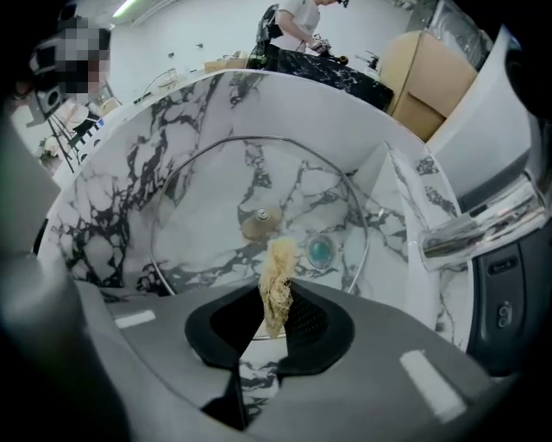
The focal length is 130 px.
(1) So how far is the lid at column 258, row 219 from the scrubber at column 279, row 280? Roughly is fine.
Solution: About 113 mm
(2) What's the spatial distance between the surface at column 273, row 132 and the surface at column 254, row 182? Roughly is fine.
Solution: About 125 mm
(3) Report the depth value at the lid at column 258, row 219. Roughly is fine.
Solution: About 189 mm
